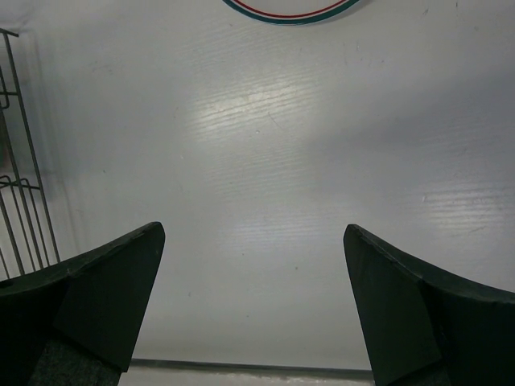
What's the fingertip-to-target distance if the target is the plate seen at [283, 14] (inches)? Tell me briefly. Something like 7.7 inches.
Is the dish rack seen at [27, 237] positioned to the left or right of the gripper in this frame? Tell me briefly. Hmm, left.
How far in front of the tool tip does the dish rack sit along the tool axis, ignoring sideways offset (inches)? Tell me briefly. Still 5.9 inches.
